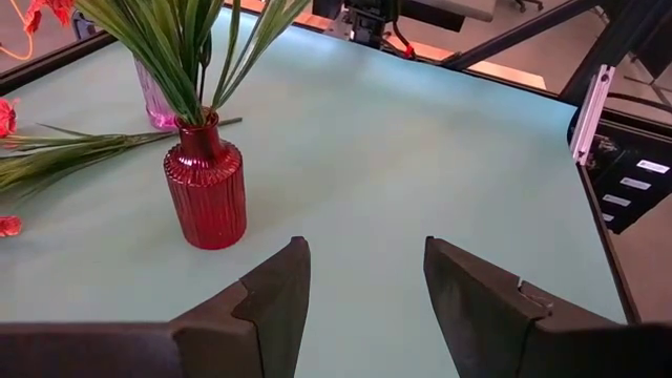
From the lens, the surface at 395,74 is about 59.5 cm away.
The range from the camera to the surface at 224,160 is 26.5 cm.
Relative to the camera, the surface at 599,175 sits at a depth of 61.2 cm.
